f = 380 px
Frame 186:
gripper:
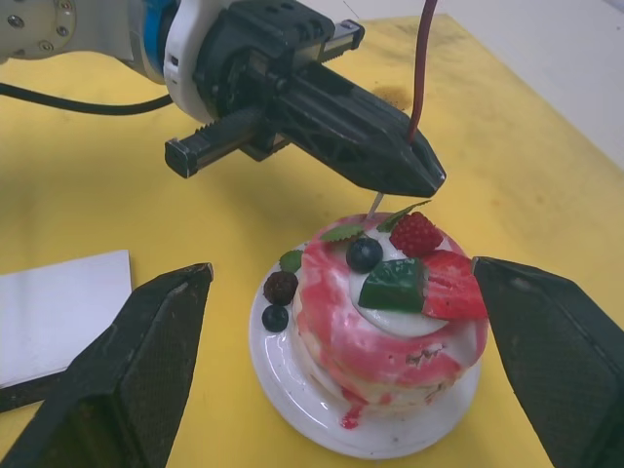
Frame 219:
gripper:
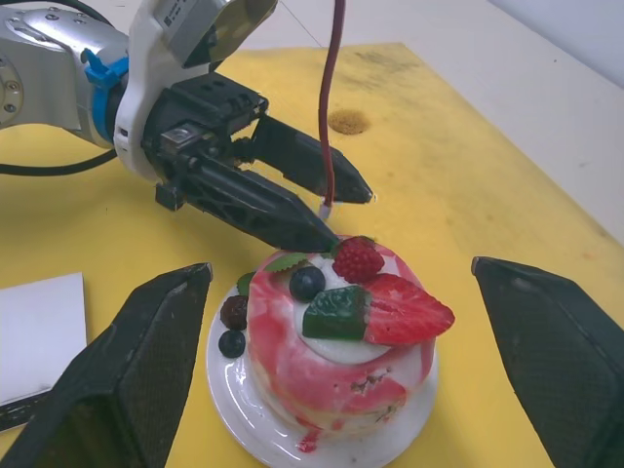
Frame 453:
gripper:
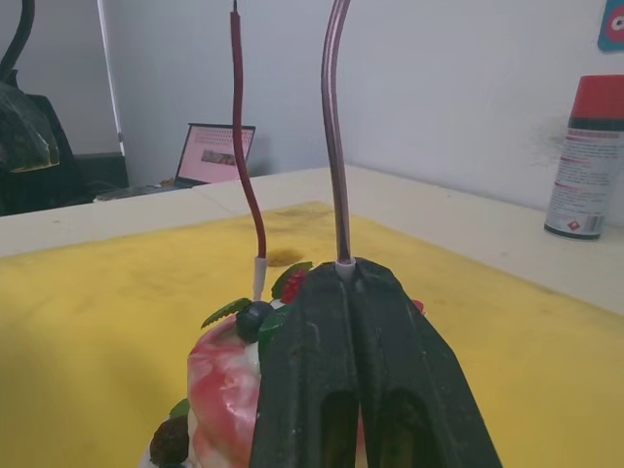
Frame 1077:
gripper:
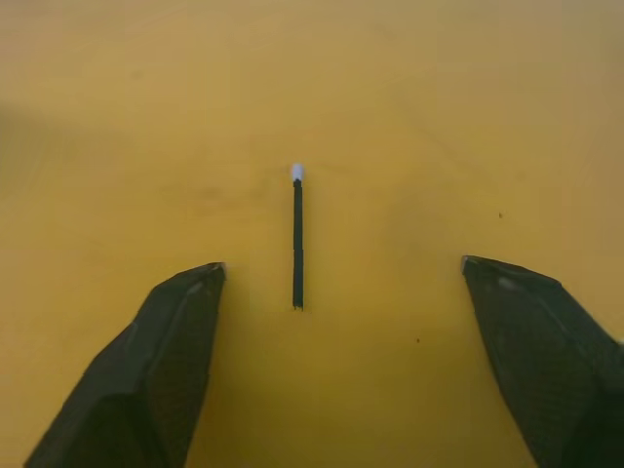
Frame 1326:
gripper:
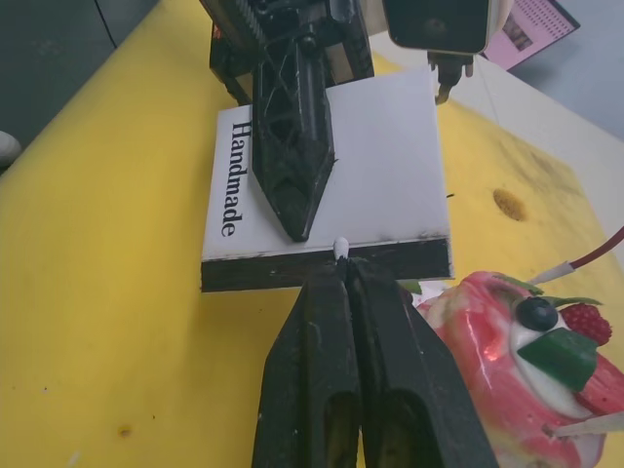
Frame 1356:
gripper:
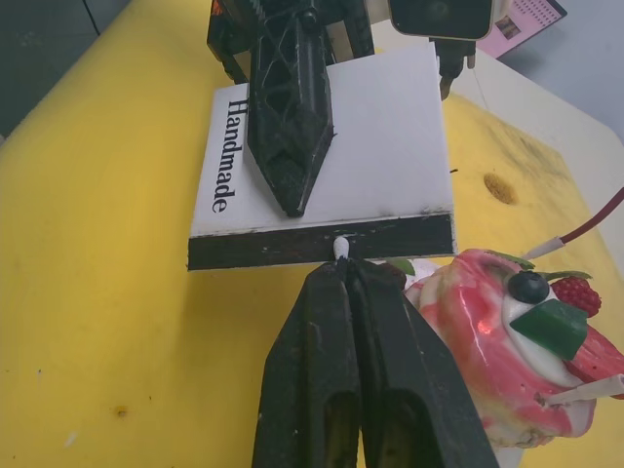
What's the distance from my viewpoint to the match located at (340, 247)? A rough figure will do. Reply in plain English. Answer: It's 11 cm away.
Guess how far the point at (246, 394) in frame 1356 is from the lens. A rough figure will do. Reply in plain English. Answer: 16 cm or so.
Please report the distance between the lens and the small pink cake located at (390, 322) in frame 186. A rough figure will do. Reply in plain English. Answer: Around 14 cm.
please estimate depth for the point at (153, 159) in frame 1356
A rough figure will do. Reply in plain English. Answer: Depth: 20 cm.
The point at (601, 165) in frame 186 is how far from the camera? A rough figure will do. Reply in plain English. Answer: Close to 33 cm.
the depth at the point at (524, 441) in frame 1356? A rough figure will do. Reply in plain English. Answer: It's roughly 15 cm from the lens.
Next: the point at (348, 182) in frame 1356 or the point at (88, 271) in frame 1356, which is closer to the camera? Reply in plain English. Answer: The point at (348, 182) in frame 1356, it seems.
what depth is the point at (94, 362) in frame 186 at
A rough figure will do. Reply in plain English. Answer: It's 6 cm away.
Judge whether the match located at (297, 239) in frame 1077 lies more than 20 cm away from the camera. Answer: No.
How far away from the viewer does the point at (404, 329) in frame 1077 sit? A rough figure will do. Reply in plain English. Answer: I'd say 10 cm.
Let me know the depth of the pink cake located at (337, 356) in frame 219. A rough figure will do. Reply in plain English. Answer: Roughly 14 cm from the viewpoint.
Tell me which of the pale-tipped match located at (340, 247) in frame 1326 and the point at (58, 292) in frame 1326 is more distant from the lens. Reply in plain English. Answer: Probably the point at (58, 292) in frame 1326.
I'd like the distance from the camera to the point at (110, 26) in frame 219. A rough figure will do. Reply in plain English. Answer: The depth is 21 cm.
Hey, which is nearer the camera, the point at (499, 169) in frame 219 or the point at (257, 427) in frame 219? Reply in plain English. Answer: That would be the point at (257, 427) in frame 219.
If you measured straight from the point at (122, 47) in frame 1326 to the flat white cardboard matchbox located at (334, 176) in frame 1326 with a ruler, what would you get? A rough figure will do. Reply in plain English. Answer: Around 21 cm.
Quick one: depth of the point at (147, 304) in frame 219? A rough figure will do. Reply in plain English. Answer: Somewhere near 7 cm.
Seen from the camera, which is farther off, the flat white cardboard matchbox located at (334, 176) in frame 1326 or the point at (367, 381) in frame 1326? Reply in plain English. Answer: Probably the flat white cardboard matchbox located at (334, 176) in frame 1326.
